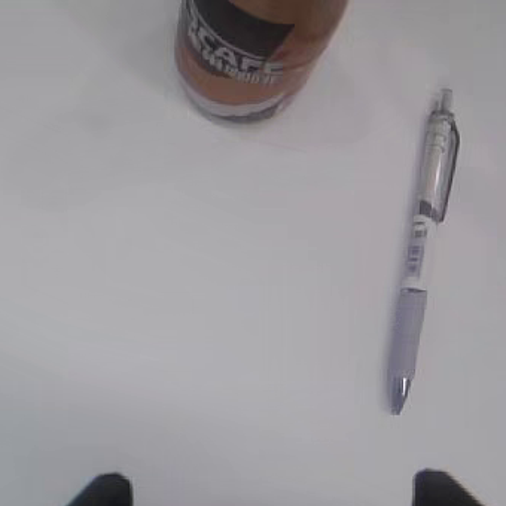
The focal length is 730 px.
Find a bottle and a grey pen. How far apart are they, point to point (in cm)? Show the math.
Bottle: pixel (247, 52), depth ≈ 24.0 cm
Grey pen: pixel (442, 140), depth ≈ 31.8 cm
Gap across the image ≈ 8.3 cm
Depth gap = 31.8 - 24.0 = 7.8 cm
Total distance = √(gap across the image² + depth gap²) = √(8.3² + 7.8²) = 11.4 cm
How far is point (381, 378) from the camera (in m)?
0.31
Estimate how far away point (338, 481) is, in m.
0.30
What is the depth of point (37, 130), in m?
0.29
